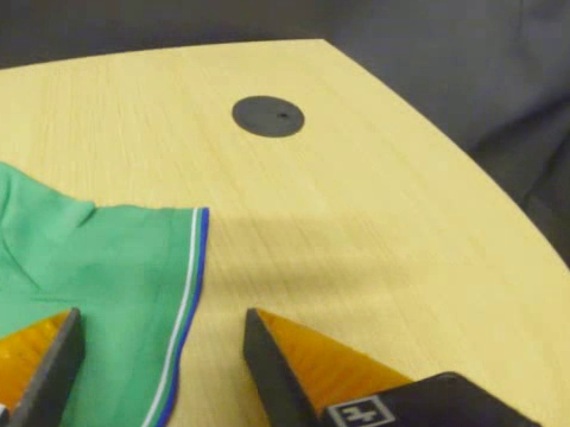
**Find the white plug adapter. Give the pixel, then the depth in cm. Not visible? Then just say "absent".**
absent

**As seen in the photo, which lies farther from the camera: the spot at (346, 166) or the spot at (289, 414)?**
That would be the spot at (346, 166).

